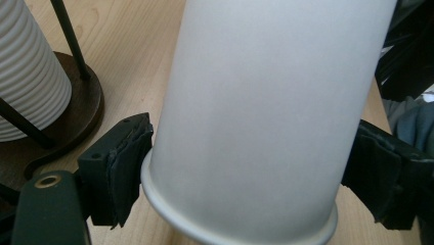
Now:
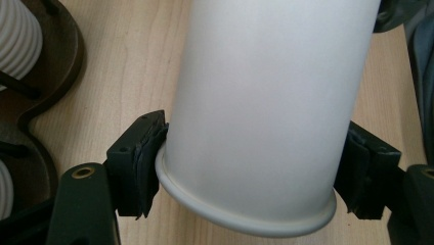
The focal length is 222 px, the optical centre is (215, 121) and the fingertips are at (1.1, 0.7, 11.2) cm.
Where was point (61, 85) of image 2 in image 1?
[76, 138]
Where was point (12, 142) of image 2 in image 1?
[14, 188]
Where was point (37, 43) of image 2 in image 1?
[65, 101]
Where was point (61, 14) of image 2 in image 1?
[91, 80]
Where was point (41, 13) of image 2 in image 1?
[75, 78]
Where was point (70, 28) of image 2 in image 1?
[95, 91]
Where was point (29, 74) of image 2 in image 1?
[50, 126]
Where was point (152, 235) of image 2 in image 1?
out of view
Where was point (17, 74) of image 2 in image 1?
[40, 125]
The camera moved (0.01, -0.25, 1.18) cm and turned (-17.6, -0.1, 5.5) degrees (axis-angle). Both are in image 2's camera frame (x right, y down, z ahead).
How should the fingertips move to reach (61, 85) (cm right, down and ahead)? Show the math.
Match in image 1: (76, 138)
Lens distortion: small
Corrected for the turn = (76, 138) rotated by (17.6, 0.1, -5.5) degrees = (73, 83)
Shift in x = 73 - 61 = 12 px
Pixels from centre = 73 - 215 = -142 px
Depth = (focal length * move right - pixels from centre * move ahead) / shift = (222 * 0.01 - (-142) * 1.18) / 12 = (2.22 - (-167.56)) / 12 = 169.78 / 12 = 14.1 cm
Right of the camera = (x - centre x) * depth / focal length = (61 - 215) * 14.1 / 222 = -9.8 cm
Down from the camera = (y - centre y) * depth / focal length = (85 - 121) * 14.1 / 222 = -2.3 cm
Offset = (right, down, depth) - fingertips = (-9.8, -2.3, 14.1) - (1.1, 0.7, 11.2) = (-10.9, -3.0, 2.9) cm
If I closed now, would that point be between the fingertips? no
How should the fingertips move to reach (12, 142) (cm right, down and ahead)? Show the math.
Match in image 1: (14, 188)
Lens distortion: small
Corrected for the turn = (14, 188) rotated by (17.6, 0.1, -5.5) degrees = (29, 136)
Shift in x = 29 - 12 = 17 px
Pixels from centre = 29 - 215 = -186 px
Depth = (focal length * move right - pixels from centre * move ahead) / shift = (222 * 0.01 - (-186) * 1.18) / 17 = (2.22 - (-219.48)) / 17 = 221.7 / 17 = 13.0 cm
Right of the camera = (x - centre x) * depth / focal length = (12 - 215) * 13.0 / 222 = -11.9 cm
Down from the camera = (y - centre y) * depth / focal length = (142 - 121) * 13.0 / 222 = 1.2 cm
Offset = (right, down, depth) - fingertips = (-11.9, 1.2, 13.0) - (1.1, 0.7, 11.2) = (-13.0, 0.5, 1.8) cm
If I closed now, would that point be between the fingertips? no
